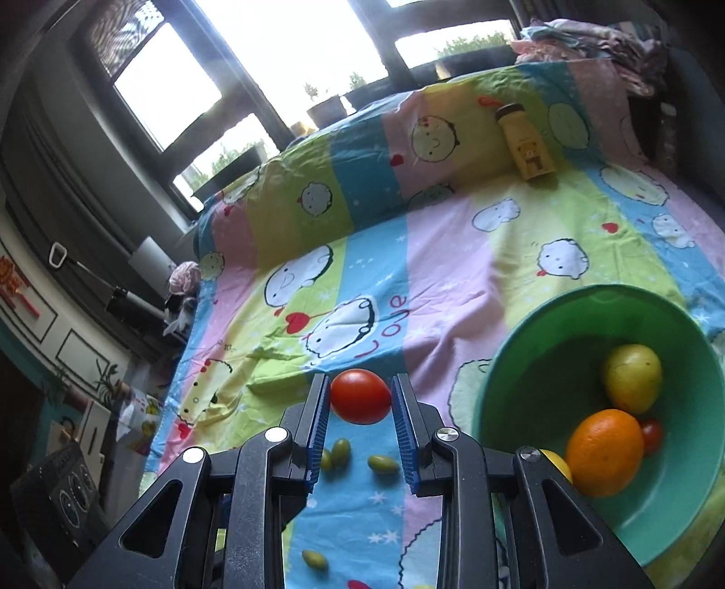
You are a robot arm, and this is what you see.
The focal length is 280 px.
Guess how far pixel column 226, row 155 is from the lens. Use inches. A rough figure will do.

43 in

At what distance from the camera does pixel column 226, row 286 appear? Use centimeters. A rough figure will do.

62 cm

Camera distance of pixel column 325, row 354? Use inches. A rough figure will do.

13 in

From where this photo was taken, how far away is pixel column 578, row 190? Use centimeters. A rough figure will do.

32 cm

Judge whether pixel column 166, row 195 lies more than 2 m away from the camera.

No

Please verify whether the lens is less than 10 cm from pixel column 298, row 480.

Yes

